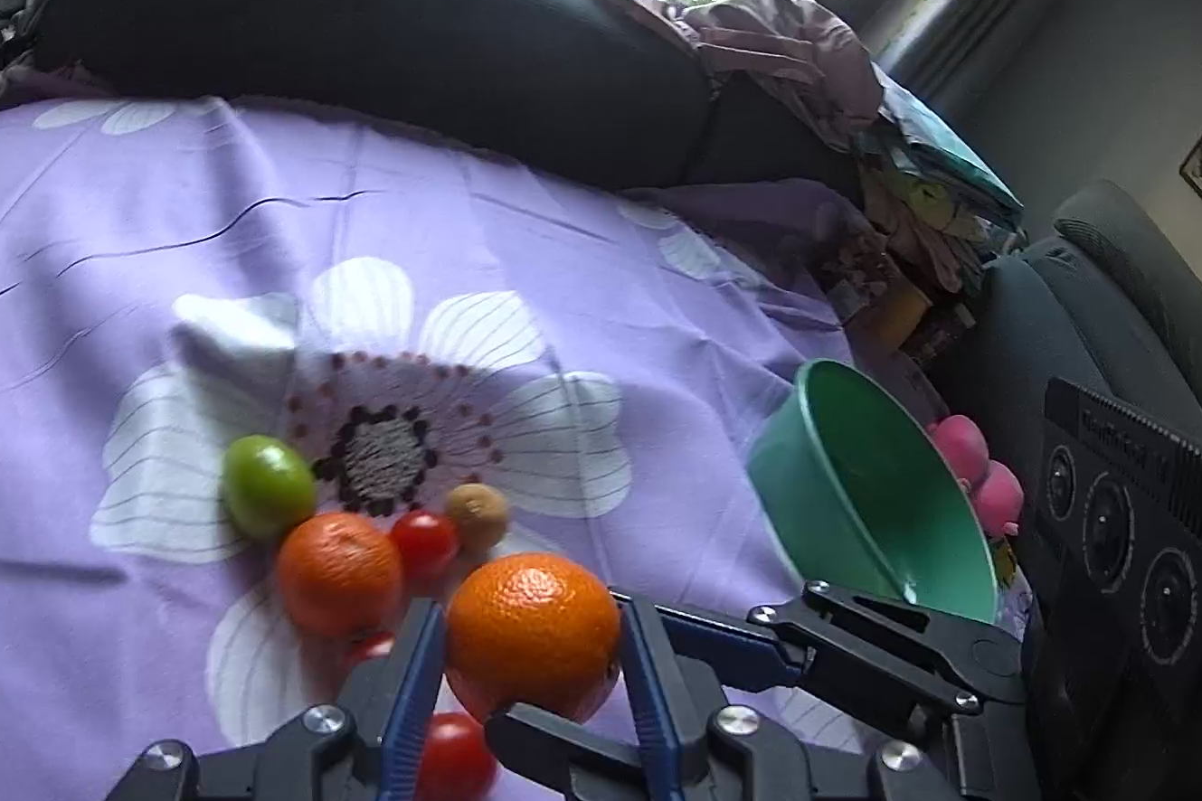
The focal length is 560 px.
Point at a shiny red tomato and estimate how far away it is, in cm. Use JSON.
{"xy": [427, 540], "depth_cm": 19.7}
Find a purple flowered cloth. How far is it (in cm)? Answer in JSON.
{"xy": [105, 291], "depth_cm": 18.5}
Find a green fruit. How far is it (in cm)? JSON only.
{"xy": [266, 478], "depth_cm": 17.3}
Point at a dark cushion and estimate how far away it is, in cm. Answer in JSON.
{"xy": [416, 25], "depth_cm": 38.0}
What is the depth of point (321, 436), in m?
0.211
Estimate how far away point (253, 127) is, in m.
0.331
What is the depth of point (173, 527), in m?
0.152
